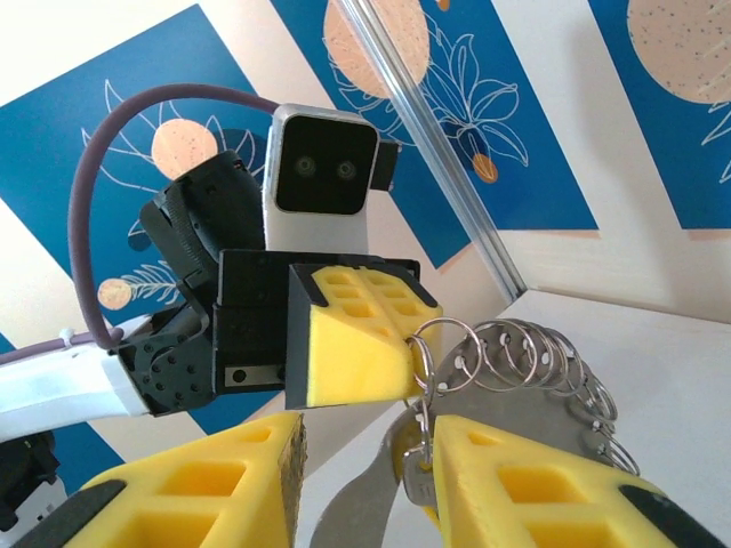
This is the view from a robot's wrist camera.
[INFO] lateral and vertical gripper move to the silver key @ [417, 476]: right by 1 centimeter / down by 3 centimeters
